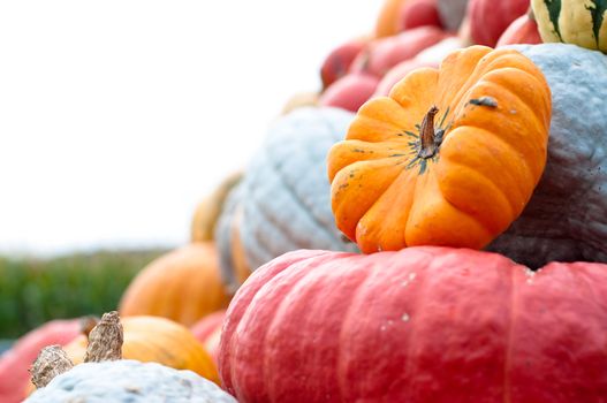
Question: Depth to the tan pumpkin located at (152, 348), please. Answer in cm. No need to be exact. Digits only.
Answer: 161

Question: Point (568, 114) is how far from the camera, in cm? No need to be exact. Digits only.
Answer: 135

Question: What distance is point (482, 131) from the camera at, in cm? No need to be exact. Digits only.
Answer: 129

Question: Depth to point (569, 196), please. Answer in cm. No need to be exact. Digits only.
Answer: 136

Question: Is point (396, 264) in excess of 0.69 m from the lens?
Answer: Yes

